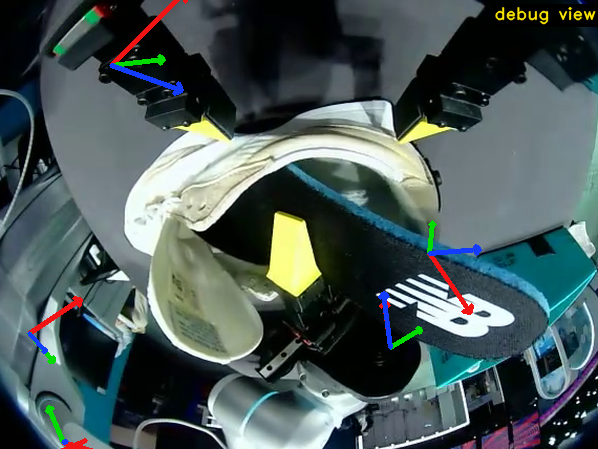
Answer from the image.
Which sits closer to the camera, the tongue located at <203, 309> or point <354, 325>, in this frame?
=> the tongue located at <203, 309>
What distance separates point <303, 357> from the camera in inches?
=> 5.8 inches
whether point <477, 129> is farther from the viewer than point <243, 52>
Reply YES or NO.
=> YES
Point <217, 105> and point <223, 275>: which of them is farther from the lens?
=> point <223, 275>
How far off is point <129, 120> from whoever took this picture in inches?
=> 6.3 inches
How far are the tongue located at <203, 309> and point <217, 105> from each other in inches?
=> 4.1 inches
